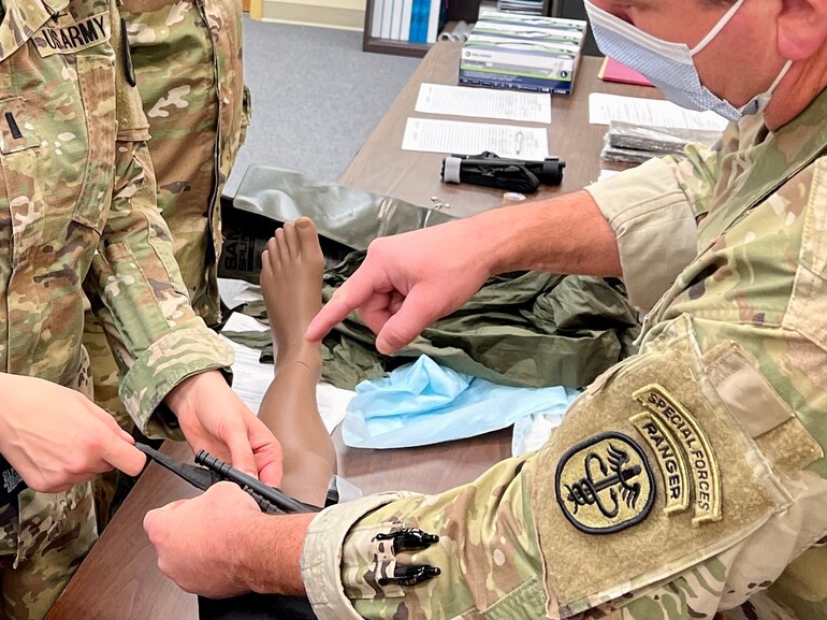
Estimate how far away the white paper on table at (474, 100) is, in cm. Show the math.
Opposite edges: (417, 97), (551, 109)
Real span ≈ 32.1 cm
Span in pixels = √((551 - 417)² + (109 - 97)²) = 135 px
Focal length ≈ 1280 px
Depth = focal length × real span / span in pixels = 1280 × 32.1 / 135 = 304.4 cm
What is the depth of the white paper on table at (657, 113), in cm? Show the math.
Opposite edges: (588, 111), (726, 120)
Real span ≈ 32.1 cm
Span in pixels = √((726 - 588)² + (120 - 111)²) = 138 px
Depth = focal length × real span / span in pixels = 1280 × 32.1 / 138 = 297.7 cm
